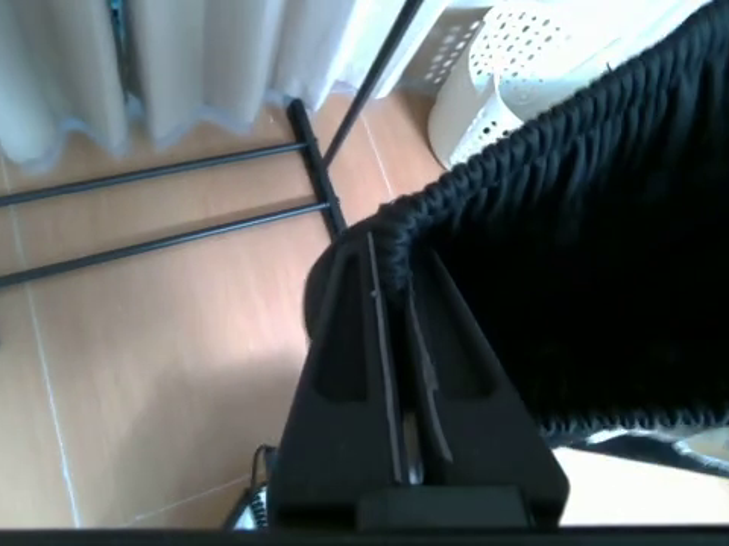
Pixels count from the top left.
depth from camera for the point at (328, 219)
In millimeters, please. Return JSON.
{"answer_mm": 1189}

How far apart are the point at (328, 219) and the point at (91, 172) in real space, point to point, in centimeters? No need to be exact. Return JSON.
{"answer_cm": 53}

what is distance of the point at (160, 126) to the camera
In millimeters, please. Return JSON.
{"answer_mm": 1064}

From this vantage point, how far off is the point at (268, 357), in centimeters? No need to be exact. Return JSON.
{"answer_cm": 106}

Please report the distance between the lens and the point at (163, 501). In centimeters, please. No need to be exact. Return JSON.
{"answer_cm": 92}

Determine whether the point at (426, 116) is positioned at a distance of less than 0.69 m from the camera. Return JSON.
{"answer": false}

